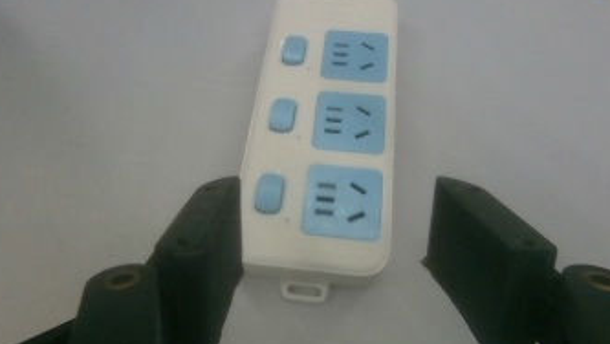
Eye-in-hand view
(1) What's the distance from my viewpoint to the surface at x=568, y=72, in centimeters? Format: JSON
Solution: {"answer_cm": 24.8}
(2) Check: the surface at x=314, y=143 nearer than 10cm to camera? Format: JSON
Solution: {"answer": false}
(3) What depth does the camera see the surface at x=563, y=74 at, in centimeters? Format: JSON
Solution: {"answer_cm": 24.7}
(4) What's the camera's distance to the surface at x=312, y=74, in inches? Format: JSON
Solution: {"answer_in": 8.3}
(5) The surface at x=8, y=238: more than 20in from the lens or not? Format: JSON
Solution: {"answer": false}
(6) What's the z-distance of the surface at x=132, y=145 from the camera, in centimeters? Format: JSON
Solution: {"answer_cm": 22.8}
